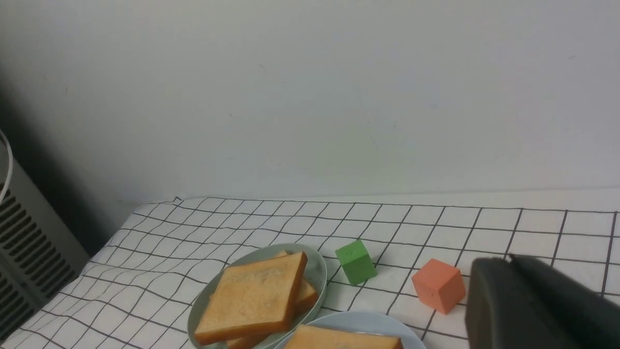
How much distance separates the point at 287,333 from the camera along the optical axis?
53.0cm

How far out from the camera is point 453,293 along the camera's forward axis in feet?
1.572

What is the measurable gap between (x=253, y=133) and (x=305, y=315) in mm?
326

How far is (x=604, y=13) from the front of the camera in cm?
45.0

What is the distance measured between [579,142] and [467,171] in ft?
0.445

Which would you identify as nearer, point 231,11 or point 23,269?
point 231,11

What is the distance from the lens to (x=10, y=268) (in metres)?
1.017

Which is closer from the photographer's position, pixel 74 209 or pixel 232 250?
pixel 232 250

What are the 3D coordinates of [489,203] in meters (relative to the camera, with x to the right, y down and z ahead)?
(0.229, 0.037, 0.602)

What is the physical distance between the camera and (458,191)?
2.121ft

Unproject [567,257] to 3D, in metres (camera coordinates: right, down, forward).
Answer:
(0.264, 0.086, 0.483)

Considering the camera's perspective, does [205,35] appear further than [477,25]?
Yes

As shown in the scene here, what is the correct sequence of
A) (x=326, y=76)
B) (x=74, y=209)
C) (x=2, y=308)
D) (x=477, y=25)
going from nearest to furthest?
1. (x=477, y=25)
2. (x=326, y=76)
3. (x=2, y=308)
4. (x=74, y=209)

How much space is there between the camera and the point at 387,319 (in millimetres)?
477

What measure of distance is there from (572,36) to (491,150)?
16.2 cm

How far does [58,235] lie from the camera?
109.1cm

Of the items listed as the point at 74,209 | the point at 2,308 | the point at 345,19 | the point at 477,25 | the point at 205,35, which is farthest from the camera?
the point at 74,209

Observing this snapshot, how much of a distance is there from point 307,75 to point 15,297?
2.765ft

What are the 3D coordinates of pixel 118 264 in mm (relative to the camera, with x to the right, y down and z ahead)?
(-337, 159, 840)

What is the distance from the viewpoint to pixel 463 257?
0.537m

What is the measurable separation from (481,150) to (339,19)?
0.789 feet

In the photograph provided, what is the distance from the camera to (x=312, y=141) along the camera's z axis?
0.715m

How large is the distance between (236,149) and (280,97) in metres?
0.155
